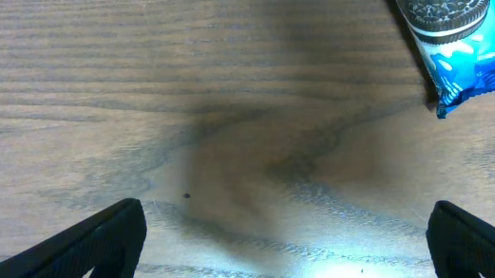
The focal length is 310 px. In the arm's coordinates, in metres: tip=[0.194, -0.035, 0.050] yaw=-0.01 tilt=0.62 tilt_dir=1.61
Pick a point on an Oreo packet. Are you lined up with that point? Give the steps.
Oreo packet: at (483, 48)
Spot straight below the gripper: (286, 194)
Gap right in the image ≈ 0.082 m
Gap up in the image ≈ 0.065 m
Image right, in the arm's axes = (cos(yaw), sin(yaw)) = (cos(-0.01), sin(-0.01)) = (1.000, -0.010)
Image up, in the arm's axes = (-sin(yaw), cos(yaw)) = (0.010, 1.000)
Move = gap right * image right + gap up * image up = 0.082 * (1.000, -0.010) + 0.065 * (0.010, 1.000) = (0.083, 0.064) m
New position = tip + move = (0.194, -0.035) + (0.083, 0.064) = (0.277, 0.029) m
Length of the move = sqrt(0.083^2 + 0.064^2) = 0.105 m
Lined up (within 0.02 m)? 0.105 >= 0.02, so no
